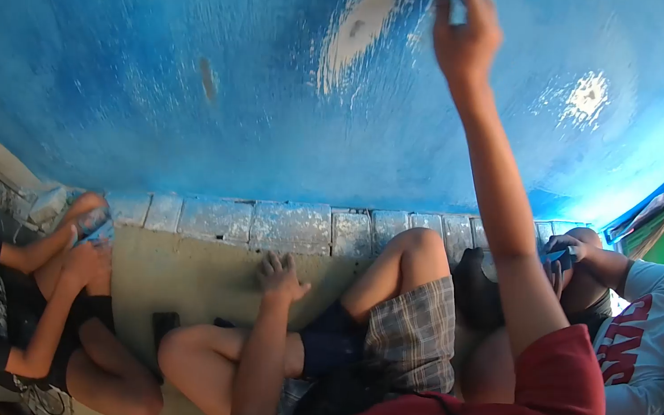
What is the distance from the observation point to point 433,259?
21.99 inches

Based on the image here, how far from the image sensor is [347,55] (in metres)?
0.34

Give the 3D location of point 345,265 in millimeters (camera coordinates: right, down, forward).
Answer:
(35, 145, 683)

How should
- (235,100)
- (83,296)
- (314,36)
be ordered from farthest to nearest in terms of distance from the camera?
1. (83,296)
2. (235,100)
3. (314,36)

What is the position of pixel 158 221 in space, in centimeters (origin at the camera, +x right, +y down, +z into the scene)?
(-49.3, 4.3, 67.1)

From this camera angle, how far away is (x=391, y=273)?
0.57m

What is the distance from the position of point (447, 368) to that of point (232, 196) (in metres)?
0.69

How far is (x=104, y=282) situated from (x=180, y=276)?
229 millimetres

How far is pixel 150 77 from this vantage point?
1.143 feet

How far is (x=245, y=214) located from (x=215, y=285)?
0.692 feet

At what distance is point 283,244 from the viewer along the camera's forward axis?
2.278 feet

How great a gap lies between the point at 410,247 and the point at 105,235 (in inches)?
27.34

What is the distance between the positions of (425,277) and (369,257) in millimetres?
195

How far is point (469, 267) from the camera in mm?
639

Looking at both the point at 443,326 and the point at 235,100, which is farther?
the point at 443,326

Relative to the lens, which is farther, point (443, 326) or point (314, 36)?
point (443, 326)

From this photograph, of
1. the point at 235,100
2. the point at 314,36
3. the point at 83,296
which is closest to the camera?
the point at 314,36

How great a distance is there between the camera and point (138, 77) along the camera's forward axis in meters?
0.34

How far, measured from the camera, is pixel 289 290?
505 millimetres

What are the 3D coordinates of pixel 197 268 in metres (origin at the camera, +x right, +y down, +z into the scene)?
(-0.331, 0.155, 0.613)

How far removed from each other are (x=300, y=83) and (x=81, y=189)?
91.2cm

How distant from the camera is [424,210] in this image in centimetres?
76.6

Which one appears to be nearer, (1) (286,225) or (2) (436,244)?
(2) (436,244)
